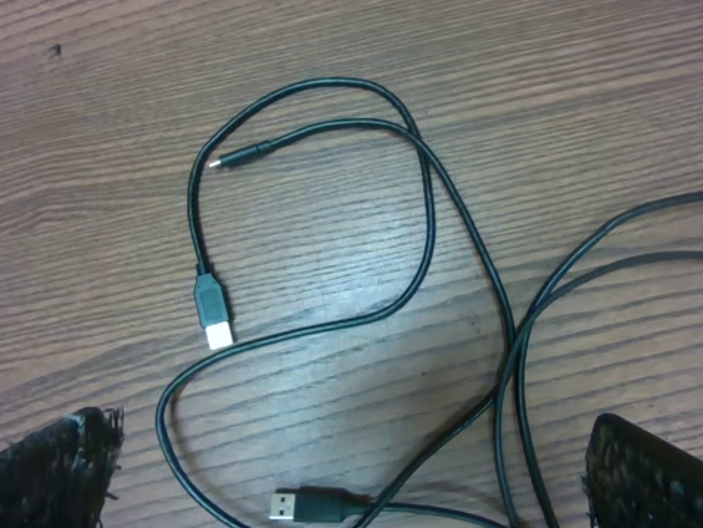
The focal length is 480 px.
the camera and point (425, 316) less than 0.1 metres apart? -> no
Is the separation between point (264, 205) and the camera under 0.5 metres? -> yes
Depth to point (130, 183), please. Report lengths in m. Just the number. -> 0.285
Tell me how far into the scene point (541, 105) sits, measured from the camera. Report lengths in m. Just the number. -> 0.264
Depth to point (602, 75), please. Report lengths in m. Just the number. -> 0.263
